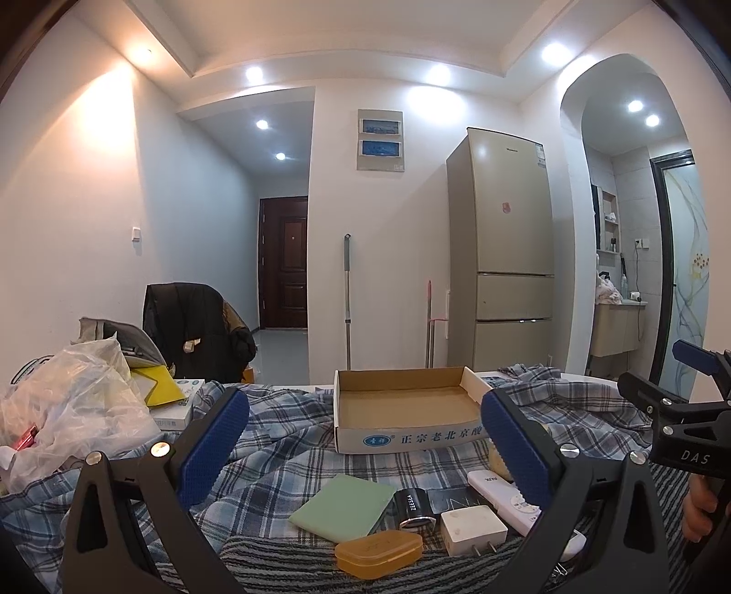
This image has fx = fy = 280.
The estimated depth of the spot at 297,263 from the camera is 4.325 m.
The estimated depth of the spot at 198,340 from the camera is 1.273 m.
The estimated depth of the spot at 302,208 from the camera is 4.235 m.
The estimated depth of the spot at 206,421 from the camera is 0.075 m.
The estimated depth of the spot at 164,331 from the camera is 1.186 m.
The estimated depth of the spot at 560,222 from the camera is 1.523 m.
